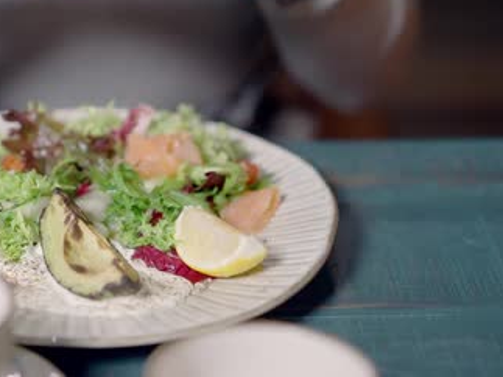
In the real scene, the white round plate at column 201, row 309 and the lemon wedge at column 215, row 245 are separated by 6 centimeters, point to point.
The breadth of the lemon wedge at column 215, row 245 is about 4 centimeters.
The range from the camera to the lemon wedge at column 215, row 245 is 108 centimeters.
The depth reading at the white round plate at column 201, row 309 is 103 centimeters.
